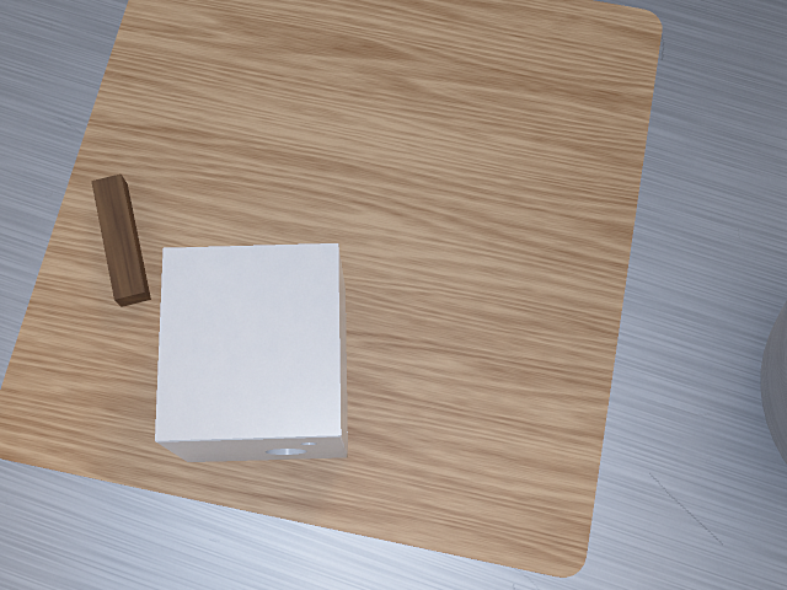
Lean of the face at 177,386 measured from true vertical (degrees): 90
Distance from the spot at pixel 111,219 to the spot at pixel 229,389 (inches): 4.8
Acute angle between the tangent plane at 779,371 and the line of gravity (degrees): 6
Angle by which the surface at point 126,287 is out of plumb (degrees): 90
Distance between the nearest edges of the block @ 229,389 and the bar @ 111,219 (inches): 0.7
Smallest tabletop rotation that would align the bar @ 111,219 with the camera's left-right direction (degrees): 75
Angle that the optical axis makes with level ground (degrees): 73
